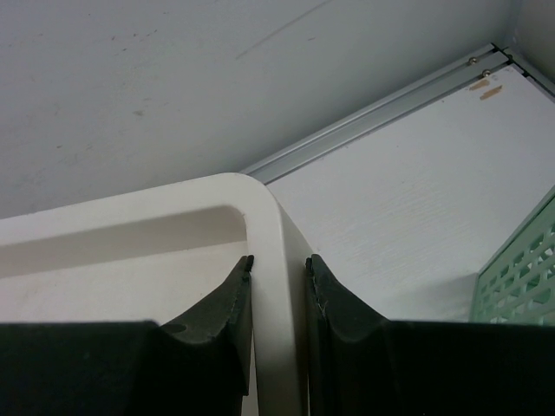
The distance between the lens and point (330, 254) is 40.3 cm.
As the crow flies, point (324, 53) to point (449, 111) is 17.8 cm.
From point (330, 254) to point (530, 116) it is 29.0 cm.
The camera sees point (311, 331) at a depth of 10.3 cm.
